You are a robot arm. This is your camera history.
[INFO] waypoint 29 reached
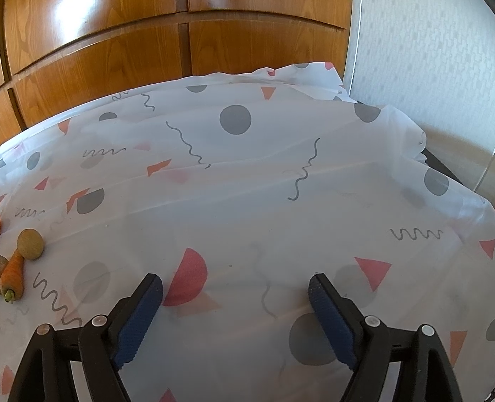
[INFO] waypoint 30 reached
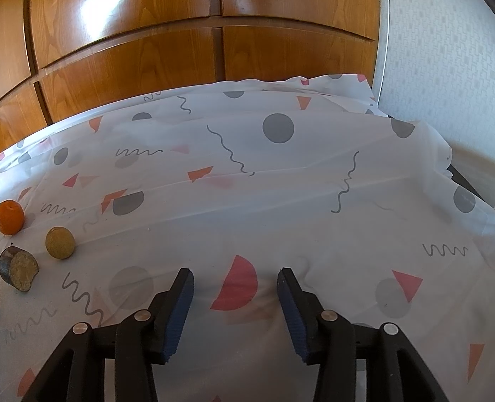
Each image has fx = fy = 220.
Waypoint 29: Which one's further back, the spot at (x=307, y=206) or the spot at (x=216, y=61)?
The spot at (x=216, y=61)

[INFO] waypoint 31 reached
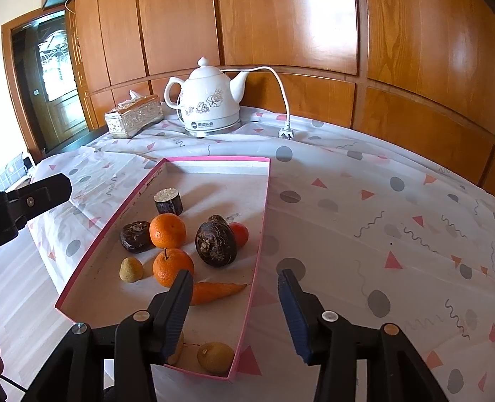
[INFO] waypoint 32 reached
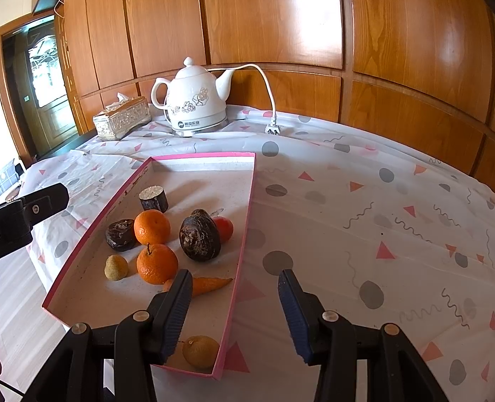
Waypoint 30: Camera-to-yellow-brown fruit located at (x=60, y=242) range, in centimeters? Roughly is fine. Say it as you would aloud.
Eleven centimetres

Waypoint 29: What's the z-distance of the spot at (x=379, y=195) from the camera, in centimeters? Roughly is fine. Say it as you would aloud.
Seventeen centimetres

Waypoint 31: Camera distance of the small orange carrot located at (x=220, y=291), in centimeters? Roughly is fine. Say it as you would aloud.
Eighteen centimetres

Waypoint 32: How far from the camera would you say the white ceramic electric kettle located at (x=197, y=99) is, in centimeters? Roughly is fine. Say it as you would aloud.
Forty-five centimetres

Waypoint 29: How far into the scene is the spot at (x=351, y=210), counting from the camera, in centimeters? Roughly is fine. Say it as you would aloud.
Fifteen centimetres

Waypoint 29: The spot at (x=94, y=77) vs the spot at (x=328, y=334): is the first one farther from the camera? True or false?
True

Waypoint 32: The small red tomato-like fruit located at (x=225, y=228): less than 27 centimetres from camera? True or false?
True

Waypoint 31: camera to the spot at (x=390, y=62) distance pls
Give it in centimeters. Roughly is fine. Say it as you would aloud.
Thirty-two centimetres

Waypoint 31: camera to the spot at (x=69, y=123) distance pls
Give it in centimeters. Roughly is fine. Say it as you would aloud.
Two hundred sixty-nine centimetres

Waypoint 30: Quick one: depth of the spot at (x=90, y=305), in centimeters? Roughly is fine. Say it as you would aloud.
Ten centimetres

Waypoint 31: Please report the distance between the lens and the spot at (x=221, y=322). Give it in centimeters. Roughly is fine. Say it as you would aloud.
Sixteen centimetres

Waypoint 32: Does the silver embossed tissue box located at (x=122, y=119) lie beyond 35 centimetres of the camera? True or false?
True

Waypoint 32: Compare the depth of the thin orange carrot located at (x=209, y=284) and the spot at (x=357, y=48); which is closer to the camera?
The thin orange carrot located at (x=209, y=284)

